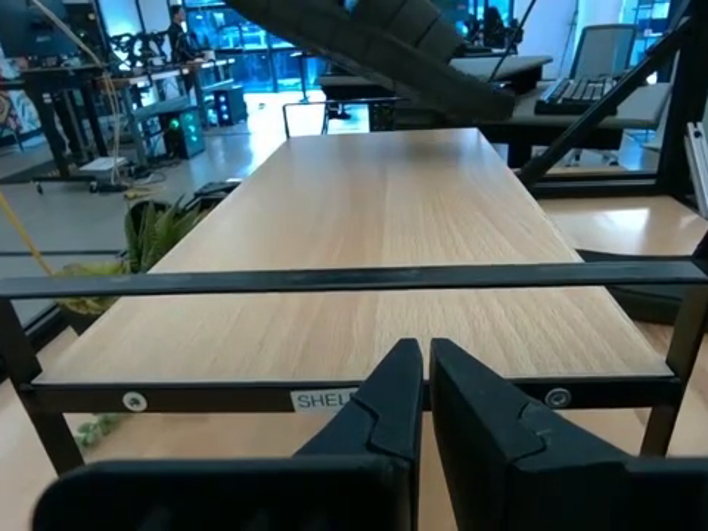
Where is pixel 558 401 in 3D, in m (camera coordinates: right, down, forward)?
(0.059, 0.039, 0.134)

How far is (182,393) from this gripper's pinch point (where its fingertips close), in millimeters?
77

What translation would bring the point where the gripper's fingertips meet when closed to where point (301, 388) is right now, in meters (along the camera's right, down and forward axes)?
(-0.031, 0.015, 0.030)

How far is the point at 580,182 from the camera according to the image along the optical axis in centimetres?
72.1

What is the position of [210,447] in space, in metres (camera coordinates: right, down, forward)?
(-0.096, 0.122, 0.322)

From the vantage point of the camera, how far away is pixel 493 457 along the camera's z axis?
6.3 centimetres

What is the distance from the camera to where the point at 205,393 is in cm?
14.3

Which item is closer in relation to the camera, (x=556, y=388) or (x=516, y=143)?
(x=556, y=388)

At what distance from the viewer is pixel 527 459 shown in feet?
0.184

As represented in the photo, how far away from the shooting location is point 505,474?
0.195 feet

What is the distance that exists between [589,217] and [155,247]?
543mm

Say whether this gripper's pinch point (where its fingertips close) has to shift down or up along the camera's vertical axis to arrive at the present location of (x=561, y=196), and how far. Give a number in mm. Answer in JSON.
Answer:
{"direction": "up", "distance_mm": 125}

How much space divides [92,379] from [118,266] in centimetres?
29.6

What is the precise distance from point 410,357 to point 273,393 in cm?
6.2

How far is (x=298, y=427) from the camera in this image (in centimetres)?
33.0

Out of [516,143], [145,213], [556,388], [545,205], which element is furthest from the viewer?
[516,143]

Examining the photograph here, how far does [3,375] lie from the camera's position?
406mm

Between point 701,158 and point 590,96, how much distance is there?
0.406 meters

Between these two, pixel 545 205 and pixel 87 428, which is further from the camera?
pixel 545 205

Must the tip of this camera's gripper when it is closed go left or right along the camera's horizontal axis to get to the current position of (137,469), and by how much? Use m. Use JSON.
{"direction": "left", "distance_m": 0.031}

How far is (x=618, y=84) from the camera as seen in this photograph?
0.655 metres

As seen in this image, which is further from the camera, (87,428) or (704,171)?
(704,171)

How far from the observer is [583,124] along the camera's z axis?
67.0 cm

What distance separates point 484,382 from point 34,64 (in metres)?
4.623

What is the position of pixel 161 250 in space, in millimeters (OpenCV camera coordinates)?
(-161, -13, 409)

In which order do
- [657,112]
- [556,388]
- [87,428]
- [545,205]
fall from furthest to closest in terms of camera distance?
[657,112], [545,205], [87,428], [556,388]

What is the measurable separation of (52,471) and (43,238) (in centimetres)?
323.7
